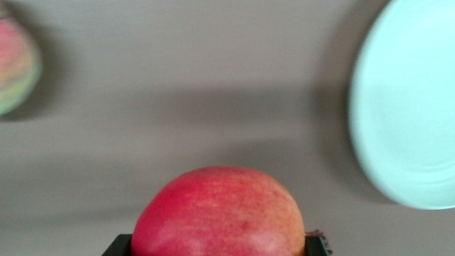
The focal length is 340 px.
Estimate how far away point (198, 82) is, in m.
0.268
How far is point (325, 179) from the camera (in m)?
0.316
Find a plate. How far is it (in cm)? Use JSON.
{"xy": [437, 97], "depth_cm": 31.9}
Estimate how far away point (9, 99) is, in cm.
19.2
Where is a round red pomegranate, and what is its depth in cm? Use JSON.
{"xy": [218, 244], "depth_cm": 12.8}
